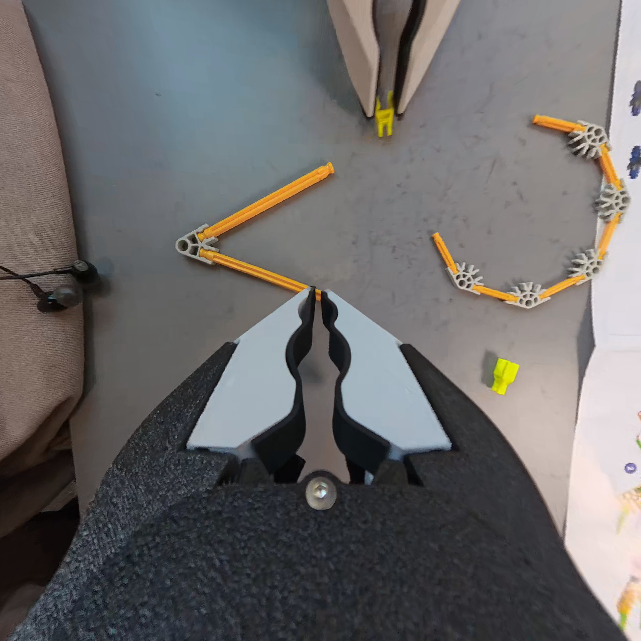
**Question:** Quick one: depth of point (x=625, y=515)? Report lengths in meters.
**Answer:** 0.161 m.

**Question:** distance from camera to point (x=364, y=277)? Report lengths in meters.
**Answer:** 0.159 m.

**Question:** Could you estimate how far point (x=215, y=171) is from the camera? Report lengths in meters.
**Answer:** 0.158 m.

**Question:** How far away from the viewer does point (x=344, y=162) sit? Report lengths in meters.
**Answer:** 0.153 m.

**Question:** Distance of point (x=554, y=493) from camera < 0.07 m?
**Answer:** No.

